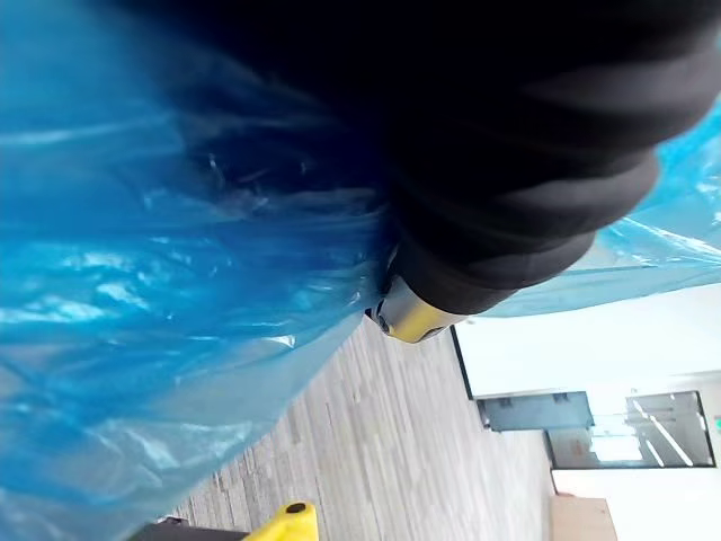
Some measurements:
The blue bag @ [148, 293] is at a depth of 0.10 m.
Measured from the camera, the point at [172, 426] is 0.13 m away.
The point at [582, 236] sits 0.09 m from the camera.
The depth of the point at [220, 204] is 0.10 m.
Relative to the camera, the point at [492, 281] sits at a depth of 0.09 m.
Of the point at [566, 183] and the point at [288, 154], the one nearer the lens is the point at [566, 183].
The point at [33, 43] lies at roughly 0.07 m from the camera.
